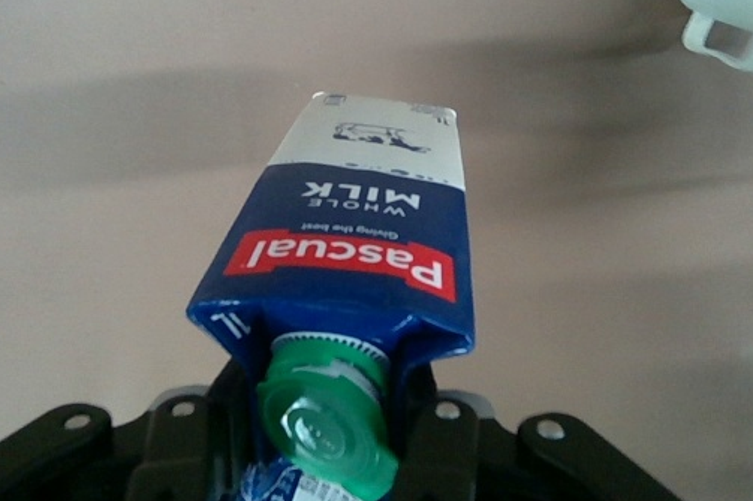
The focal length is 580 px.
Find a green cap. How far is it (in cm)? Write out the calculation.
Position in the image: (324, 386)
Edge pixels: (318, 334), (333, 481)
Apparent size = √((333 - 318)² + (481 - 334)²) = 148 px
Physical size ≈ 3.3 cm
Depth = focal length · physical size / apparent size = 580 · 3.3 / 148 = 12.9 cm
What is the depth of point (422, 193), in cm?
17.2
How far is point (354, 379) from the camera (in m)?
0.124
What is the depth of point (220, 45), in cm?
46.8
